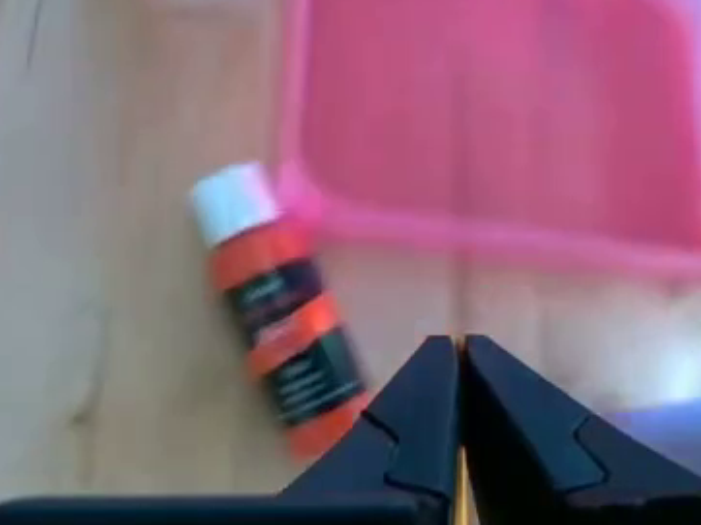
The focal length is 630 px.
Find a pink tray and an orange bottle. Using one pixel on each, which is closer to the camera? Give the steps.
Pink tray: at (554, 107), depth ≈ 31.2 cm
Orange bottle: at (262, 266), depth ≈ 20.7 cm
Depths: 20.7 < 31.2
Answer: orange bottle
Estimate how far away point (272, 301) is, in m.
0.20
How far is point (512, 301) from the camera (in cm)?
27.9
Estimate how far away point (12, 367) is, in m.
0.20
